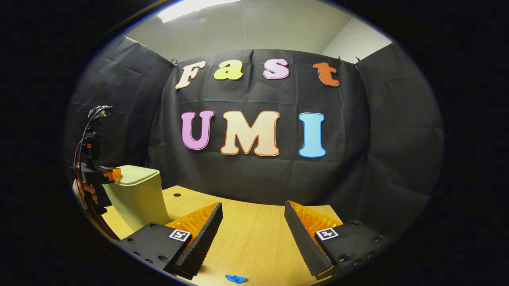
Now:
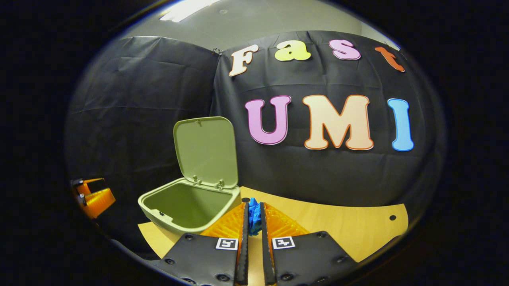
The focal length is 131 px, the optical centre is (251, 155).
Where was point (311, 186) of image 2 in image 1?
[227, 184]
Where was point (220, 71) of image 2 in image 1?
[169, 82]
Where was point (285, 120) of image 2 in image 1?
[207, 131]
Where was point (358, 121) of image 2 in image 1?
[266, 132]
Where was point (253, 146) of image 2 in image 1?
[184, 150]
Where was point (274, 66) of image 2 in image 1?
[210, 84]
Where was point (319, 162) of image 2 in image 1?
[233, 165]
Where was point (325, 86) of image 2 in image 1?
[244, 103]
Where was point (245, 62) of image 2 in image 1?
[190, 77]
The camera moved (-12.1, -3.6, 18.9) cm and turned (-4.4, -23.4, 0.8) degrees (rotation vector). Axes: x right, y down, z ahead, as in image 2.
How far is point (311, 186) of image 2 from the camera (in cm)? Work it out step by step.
Same point in image 1: (227, 184)
Lens distortion: too large to triangulate
Estimated depth ≈ 59.7 cm
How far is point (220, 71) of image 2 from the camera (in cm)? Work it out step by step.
Same point in image 1: (169, 82)
Lens distortion: too large to triangulate
Estimated depth ≈ 97.6 cm
